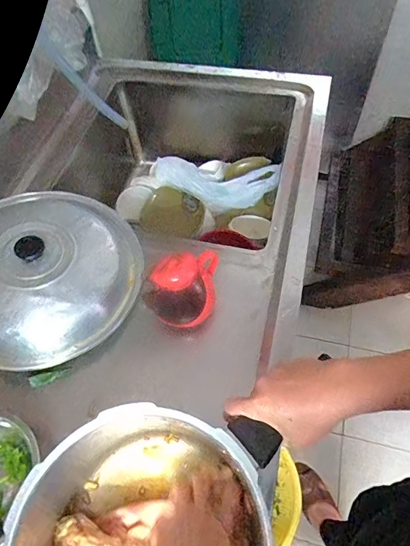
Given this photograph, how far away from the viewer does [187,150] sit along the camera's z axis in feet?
4.051

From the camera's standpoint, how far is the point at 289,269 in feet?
4.685

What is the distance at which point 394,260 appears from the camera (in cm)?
124.7

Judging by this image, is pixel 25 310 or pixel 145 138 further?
pixel 145 138

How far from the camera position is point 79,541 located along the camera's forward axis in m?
0.414

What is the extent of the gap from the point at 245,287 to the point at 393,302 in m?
1.115

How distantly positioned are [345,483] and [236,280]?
0.848 metres

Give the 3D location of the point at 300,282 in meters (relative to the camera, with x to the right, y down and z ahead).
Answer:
(0.353, 0.035, 1.432)

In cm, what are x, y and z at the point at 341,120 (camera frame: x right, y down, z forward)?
(63.0, -70.7, 178.8)

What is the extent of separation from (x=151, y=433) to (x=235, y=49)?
1.204 meters

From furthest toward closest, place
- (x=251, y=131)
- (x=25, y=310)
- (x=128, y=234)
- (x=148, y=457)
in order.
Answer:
(x=251, y=131), (x=128, y=234), (x=25, y=310), (x=148, y=457)

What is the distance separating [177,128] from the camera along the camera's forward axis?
1.181 meters

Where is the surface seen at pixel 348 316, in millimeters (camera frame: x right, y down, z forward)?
(531, 162, 1423)

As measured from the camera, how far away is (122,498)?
1.583 ft

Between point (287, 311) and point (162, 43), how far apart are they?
1168 mm

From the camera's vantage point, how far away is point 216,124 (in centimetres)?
113.2

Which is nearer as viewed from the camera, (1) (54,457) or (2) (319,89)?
(1) (54,457)

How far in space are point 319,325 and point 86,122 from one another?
3.404ft

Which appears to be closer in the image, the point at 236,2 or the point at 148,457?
the point at 148,457

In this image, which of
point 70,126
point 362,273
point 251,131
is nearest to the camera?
point 70,126

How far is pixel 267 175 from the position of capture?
995 millimetres

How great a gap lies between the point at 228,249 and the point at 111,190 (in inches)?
21.84

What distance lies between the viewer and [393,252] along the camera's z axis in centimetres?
124.6
